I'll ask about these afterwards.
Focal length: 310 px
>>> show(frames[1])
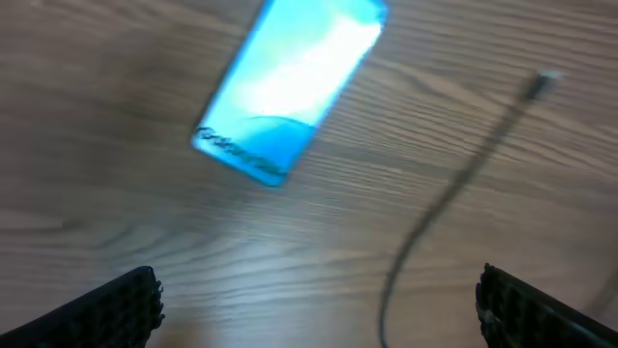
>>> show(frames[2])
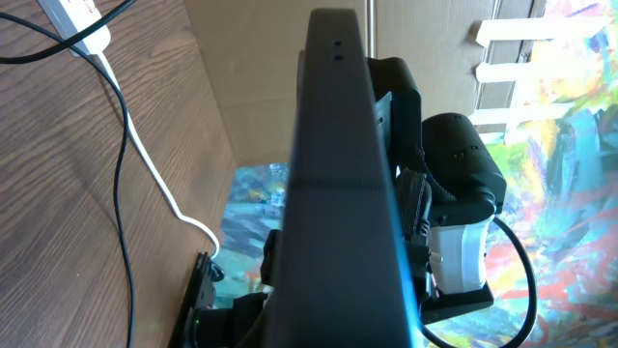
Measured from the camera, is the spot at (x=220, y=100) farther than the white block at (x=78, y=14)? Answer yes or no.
yes

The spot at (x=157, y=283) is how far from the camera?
The distance between the lens and the spot at (x=157, y=283) is 48.7cm.

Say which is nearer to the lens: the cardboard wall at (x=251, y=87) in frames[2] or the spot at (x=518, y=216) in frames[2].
When the cardboard wall at (x=251, y=87) in frames[2] and the spot at (x=518, y=216) in frames[2] are compared by distance to the camera, the closer is the cardboard wall at (x=251, y=87) in frames[2].

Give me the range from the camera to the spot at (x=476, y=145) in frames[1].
Relative to the camera, the spot at (x=476, y=145) in frames[1] sits at a depth of 28.1cm.

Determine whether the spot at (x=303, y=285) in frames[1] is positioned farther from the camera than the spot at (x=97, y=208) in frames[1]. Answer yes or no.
yes

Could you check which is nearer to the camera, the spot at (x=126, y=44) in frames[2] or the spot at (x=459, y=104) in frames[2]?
Of the two, the spot at (x=126, y=44) in frames[2] and the spot at (x=459, y=104) in frames[2], the one nearest the camera is the spot at (x=126, y=44) in frames[2].

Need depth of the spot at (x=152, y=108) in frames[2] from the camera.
The spot at (x=152, y=108) in frames[2] has a depth from the camera of 53.5cm.

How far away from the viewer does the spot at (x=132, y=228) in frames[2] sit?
From where the picture was taken, the spot at (x=132, y=228) in frames[2] is about 43.9cm away.

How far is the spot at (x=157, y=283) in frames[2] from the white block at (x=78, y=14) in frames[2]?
The estimated distance from the white block at (x=78, y=14) in frames[2] to the spot at (x=157, y=283) in frames[2] is 37.8cm.

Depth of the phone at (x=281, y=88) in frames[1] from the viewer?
The scene depth at the phone at (x=281, y=88) in frames[1] is 22.3cm.

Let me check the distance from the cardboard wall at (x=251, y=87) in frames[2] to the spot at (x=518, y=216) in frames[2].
In the real scene, the cardboard wall at (x=251, y=87) in frames[2] and the spot at (x=518, y=216) in frames[2] are separated by 112.2cm, point to point.

